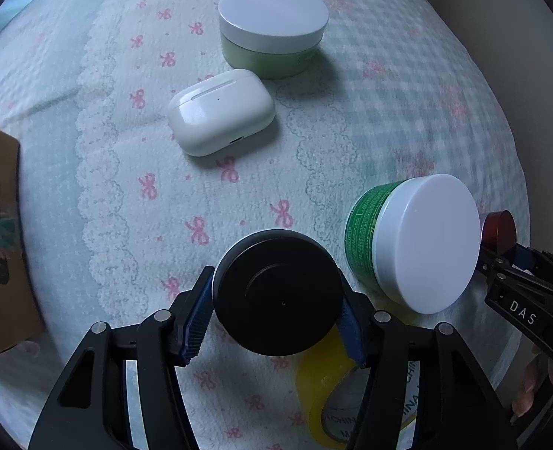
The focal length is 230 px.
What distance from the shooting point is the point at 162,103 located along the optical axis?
11.5 centimetres

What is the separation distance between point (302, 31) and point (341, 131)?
0.068 meters

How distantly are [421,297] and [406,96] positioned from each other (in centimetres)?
15.1

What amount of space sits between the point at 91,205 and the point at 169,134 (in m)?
0.067

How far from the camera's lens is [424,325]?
13.6 centimetres

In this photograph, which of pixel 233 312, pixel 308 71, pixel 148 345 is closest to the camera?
pixel 148 345

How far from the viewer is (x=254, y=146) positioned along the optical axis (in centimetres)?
12.4

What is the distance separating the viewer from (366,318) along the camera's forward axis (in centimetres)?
7.5

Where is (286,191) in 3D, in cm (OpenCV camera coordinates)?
(0.6, -1.8, 12.7)

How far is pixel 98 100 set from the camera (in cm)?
10.6

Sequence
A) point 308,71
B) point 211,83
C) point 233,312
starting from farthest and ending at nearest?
point 308,71 > point 211,83 > point 233,312

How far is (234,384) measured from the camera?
117mm

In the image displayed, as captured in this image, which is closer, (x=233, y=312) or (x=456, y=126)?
(x=233, y=312)

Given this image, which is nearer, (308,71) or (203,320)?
(203,320)

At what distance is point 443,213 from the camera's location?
8.5cm

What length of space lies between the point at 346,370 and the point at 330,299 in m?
0.047

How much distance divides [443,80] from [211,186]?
23.9 centimetres

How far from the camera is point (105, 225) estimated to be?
0.359ft

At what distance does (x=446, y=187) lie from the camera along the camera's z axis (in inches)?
3.33

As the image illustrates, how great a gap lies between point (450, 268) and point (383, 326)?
5.3 centimetres

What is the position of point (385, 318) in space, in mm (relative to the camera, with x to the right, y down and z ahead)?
(40, 35, 72)

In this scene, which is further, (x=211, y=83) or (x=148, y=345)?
(x=211, y=83)

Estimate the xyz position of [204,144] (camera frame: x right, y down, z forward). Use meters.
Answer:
(-0.037, -0.041, 0.108)
